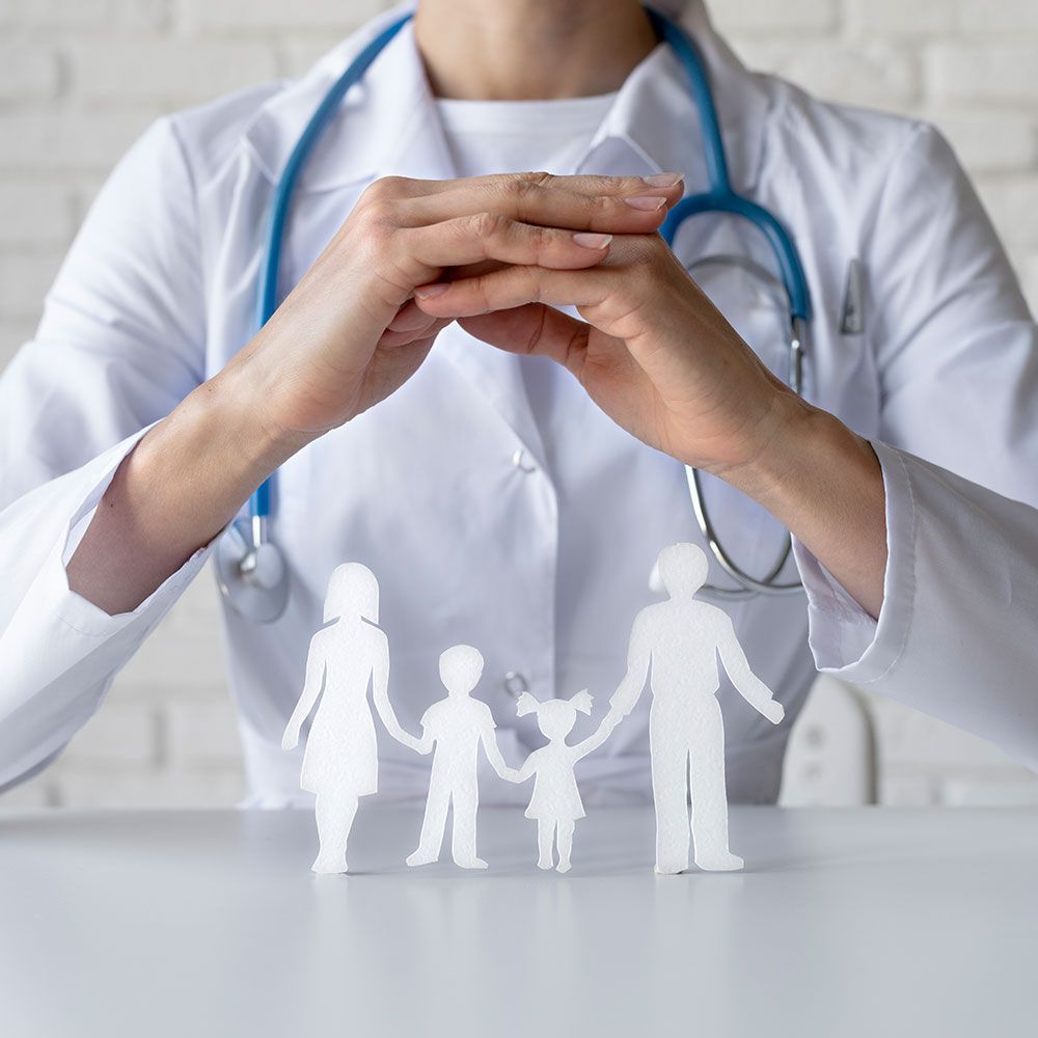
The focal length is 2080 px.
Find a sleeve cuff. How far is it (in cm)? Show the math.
Pixel: (843, 615)
Endpoints: (841, 677), (901, 457)
Apparent span = sqrt((901 - 841)^2 + (677 - 457)^2) = 228 px
True span: about 9.0 cm
Distance = focal length * true span / apparent span = 2080 * 9.0 / 228 = 82.1 cm
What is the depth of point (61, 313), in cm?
103.5
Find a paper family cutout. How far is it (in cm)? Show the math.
Pixel: (468, 727)
Endpoints: (285, 735), (780, 718)
Apparent span = sqrt((780 - 285)^2 + (735 - 718)^2) = 495 px
True span: about 18.2 cm
Distance = focal length * true span / apparent span = 2080 * 18.2 / 495 = 76.5 cm
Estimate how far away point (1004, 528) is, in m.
0.843
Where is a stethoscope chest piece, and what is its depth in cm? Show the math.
Pixel: (252, 576)
Endpoints: (228, 529), (274, 620)
Apparent span = sqrt((274 - 228)^2 + (620 - 529)^2) = 102 px
True span: about 4.6 cm
Distance = focal length * true span / apparent span = 2080 * 4.6 / 102 = 93.8 cm
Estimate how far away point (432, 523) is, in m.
0.986
